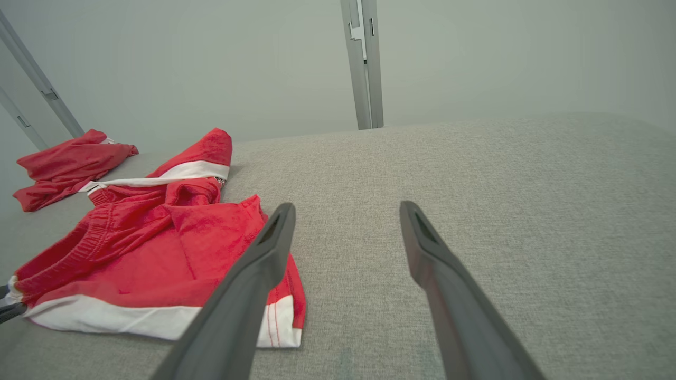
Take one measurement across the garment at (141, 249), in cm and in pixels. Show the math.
Real span ≈ 24.0 cm
Endpoints: (76, 330), (230, 140)
Span in pixels = sqrt((230 - 76)^2 + (330 - 140)^2) = 245 px
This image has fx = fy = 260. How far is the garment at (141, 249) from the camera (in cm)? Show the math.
Distance from the camera = focal length * real span / span in pixels = 260 * 24.0 / 245 = 25.5 cm
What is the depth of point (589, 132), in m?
0.325
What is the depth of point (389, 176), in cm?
29.5
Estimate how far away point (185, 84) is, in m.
0.738
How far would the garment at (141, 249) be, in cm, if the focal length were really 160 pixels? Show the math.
Distance from the camera = focal length * real span / span in pixels = 160 * 24.0 / 245 = 15.7 cm
